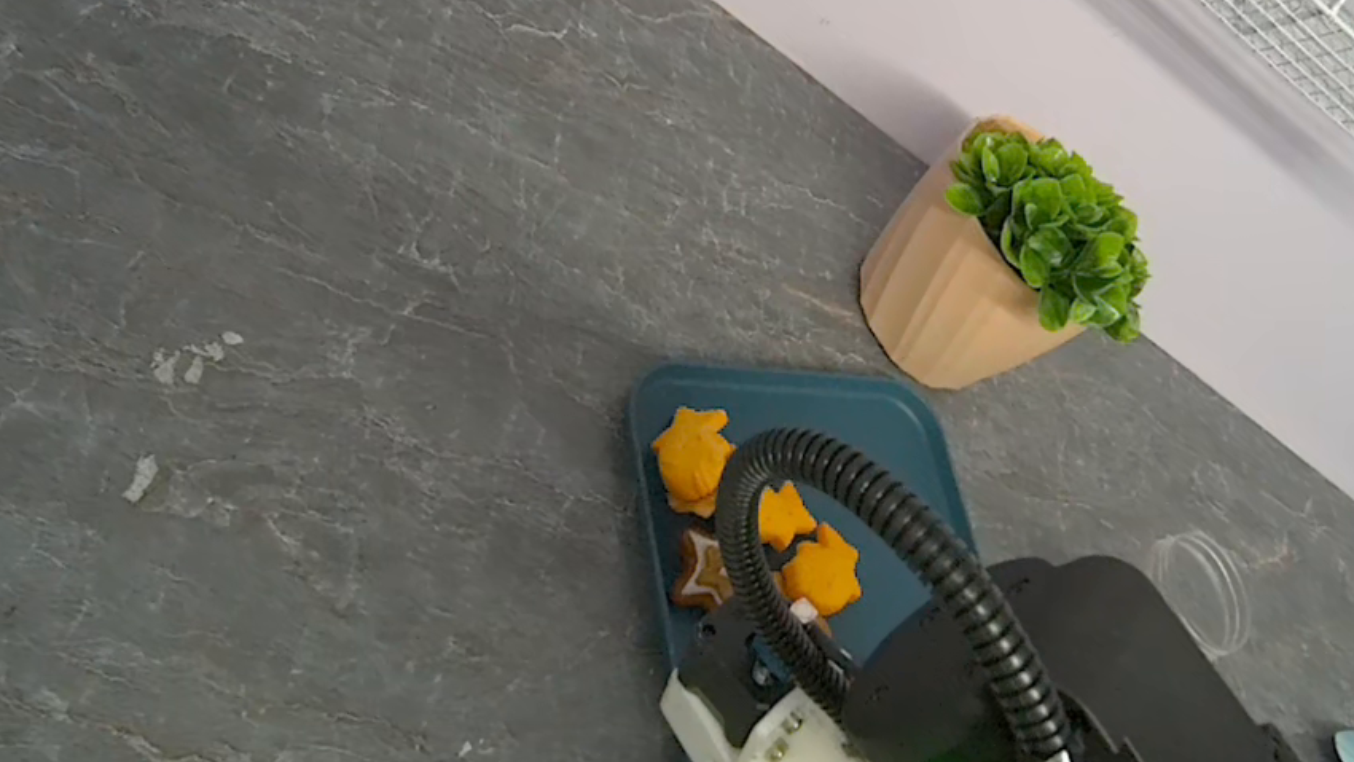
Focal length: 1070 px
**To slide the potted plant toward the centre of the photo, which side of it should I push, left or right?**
right

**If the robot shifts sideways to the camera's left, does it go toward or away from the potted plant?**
away from

